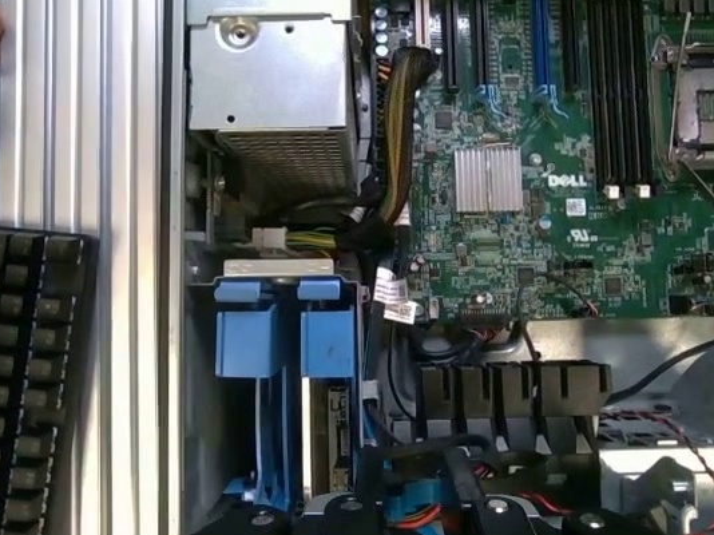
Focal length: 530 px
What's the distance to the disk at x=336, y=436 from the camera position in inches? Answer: 8.4
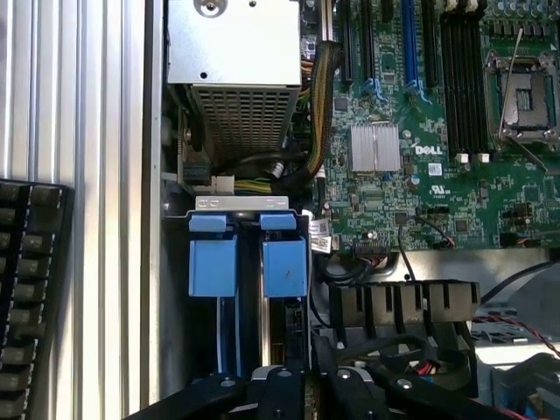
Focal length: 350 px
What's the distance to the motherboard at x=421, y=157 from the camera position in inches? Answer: 12.4
